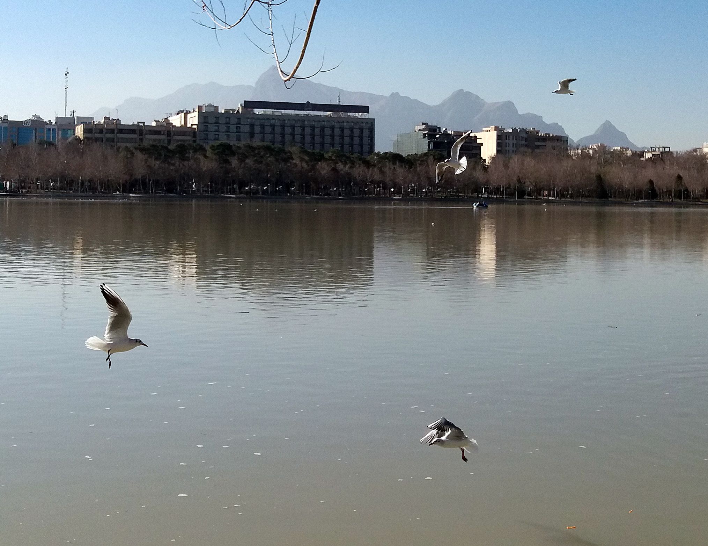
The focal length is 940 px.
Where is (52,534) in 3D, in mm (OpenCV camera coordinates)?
(-1864, 1617, 5777)

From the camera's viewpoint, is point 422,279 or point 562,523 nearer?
point 562,523

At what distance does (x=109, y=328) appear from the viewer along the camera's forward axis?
8141 millimetres

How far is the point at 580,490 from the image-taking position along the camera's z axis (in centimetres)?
661

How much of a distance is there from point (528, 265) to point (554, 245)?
27.7 ft

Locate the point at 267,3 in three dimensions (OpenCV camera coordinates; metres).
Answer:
(-0.55, -1.71, 5.96)

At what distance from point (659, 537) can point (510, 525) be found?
931 mm

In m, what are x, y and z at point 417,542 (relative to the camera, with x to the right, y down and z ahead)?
(0.40, 1.67, 5.80)

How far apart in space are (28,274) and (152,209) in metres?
41.3

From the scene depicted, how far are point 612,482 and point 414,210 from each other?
63.0 meters

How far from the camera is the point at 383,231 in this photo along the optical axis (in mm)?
38625

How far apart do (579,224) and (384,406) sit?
42.0 metres

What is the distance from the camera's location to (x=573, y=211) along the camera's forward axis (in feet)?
243

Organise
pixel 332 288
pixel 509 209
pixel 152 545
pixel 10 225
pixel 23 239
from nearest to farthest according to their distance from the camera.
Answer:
pixel 152 545 → pixel 332 288 → pixel 23 239 → pixel 10 225 → pixel 509 209

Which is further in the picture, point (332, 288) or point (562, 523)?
point (332, 288)

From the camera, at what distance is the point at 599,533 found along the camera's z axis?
5949mm

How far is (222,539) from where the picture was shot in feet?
19.0

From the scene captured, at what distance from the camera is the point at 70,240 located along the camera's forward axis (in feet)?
94.8

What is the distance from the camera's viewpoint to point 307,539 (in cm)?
583

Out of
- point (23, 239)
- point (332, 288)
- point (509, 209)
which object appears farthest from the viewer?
point (509, 209)

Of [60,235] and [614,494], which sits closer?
[614,494]

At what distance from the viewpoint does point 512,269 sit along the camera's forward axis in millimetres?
22047

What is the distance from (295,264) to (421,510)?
15.7 meters
